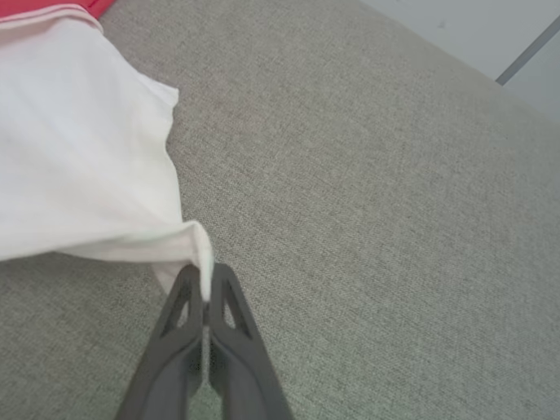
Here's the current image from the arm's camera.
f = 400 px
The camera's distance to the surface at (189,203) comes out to 15.6 cm.
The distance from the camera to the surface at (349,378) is 14.9 cm.
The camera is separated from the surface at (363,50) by 28.5 cm.
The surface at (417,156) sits 23.8 cm from the camera.
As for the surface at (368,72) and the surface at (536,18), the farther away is the surface at (536,18).
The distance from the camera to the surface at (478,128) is 29.3 cm.
